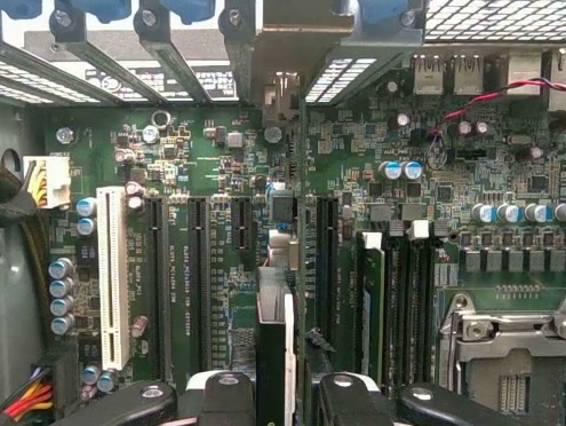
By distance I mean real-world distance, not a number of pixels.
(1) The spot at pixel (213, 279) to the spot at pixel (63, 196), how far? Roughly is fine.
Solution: approximately 81 mm
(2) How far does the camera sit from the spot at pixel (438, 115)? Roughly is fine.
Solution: approximately 214 mm
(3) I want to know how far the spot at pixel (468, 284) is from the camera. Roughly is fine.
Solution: approximately 227 mm
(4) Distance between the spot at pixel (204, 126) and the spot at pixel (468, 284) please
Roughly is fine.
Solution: approximately 150 mm
